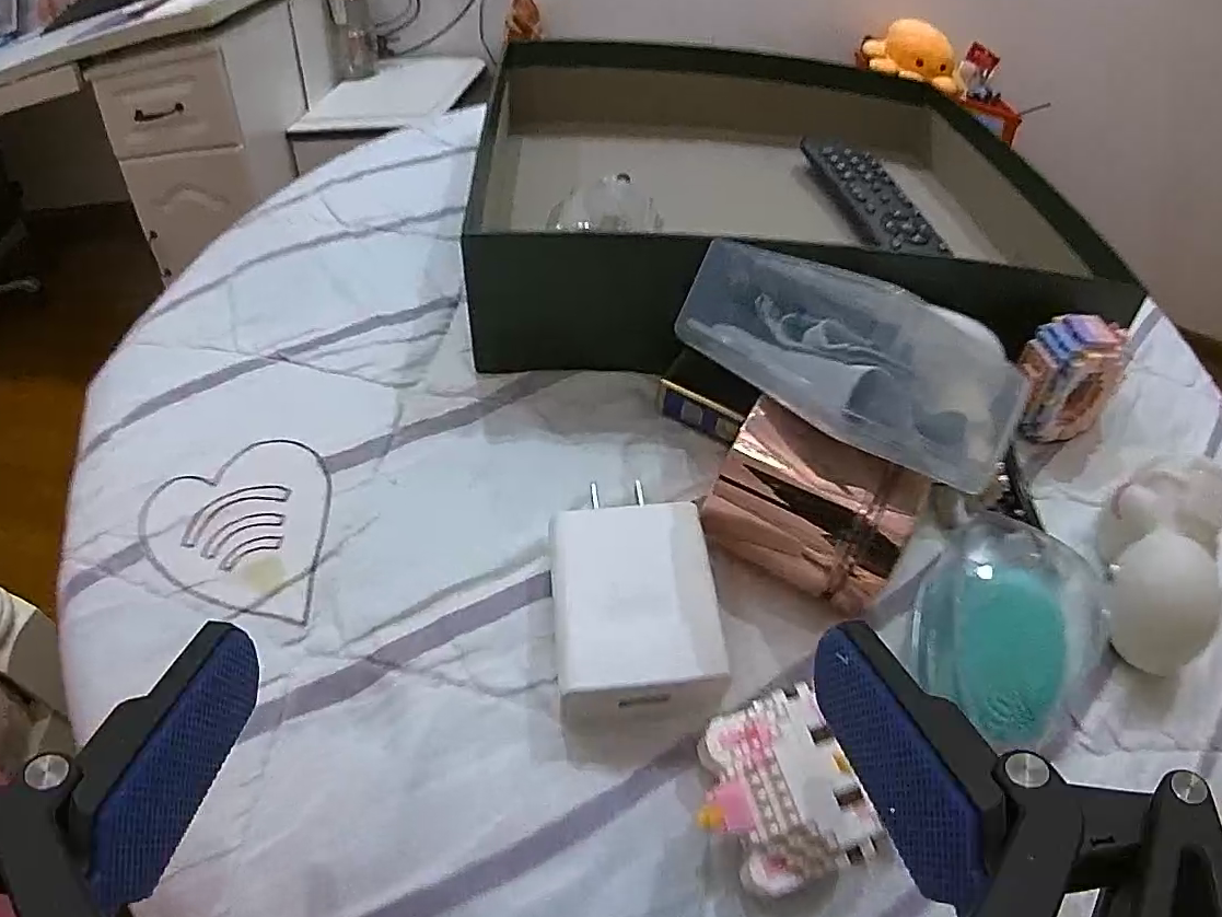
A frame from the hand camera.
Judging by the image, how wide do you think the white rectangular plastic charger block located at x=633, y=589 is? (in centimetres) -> 3.8 cm
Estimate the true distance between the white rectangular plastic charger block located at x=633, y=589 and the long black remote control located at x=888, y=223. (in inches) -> 9.2 in
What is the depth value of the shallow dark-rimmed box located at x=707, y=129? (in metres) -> 0.379 m
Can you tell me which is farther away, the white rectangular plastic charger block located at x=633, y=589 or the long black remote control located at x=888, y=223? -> the long black remote control
